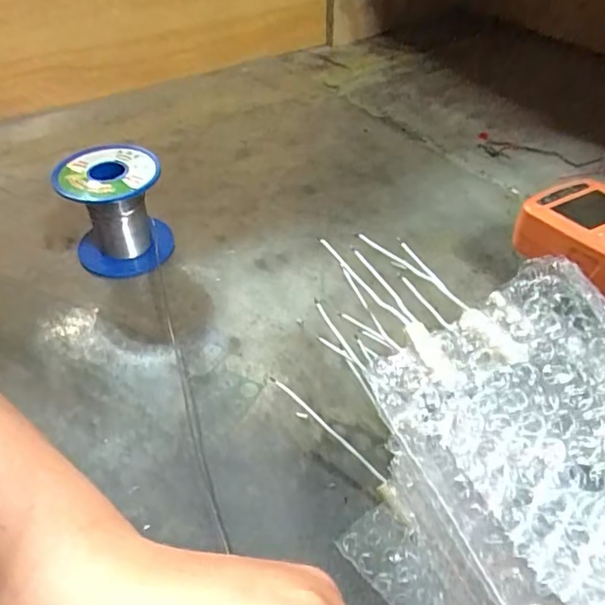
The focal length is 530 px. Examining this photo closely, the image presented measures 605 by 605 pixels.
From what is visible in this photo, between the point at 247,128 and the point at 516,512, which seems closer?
the point at 516,512

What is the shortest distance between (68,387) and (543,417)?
0.24 m

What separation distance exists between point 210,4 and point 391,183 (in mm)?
255

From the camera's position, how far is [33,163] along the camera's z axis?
0.47 m

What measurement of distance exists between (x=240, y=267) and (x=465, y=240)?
0.555 ft

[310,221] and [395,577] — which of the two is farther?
[310,221]

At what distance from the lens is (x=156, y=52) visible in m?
0.56

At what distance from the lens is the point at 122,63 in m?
0.56

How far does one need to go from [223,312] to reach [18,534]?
186 mm

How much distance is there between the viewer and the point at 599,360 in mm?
162

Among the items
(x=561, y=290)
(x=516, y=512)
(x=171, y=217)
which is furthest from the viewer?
(x=171, y=217)

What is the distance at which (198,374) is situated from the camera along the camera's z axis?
0.30m

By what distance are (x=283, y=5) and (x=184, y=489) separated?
540mm

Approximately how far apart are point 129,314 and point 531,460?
0.836 feet

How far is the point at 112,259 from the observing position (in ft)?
1.19

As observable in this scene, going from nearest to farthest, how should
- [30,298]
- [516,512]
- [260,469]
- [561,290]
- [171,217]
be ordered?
[516,512]
[561,290]
[260,469]
[30,298]
[171,217]

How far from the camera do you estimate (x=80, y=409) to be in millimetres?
280

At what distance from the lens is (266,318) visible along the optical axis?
33.2 cm

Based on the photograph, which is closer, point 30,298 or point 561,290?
point 561,290

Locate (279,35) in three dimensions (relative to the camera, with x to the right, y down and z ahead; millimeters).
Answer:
(-27, -313, 617)

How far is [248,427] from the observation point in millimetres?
274

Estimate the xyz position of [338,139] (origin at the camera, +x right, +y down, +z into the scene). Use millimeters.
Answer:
(34, -154, 497)

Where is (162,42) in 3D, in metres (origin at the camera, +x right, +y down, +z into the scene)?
(-0.147, -0.272, 0.550)
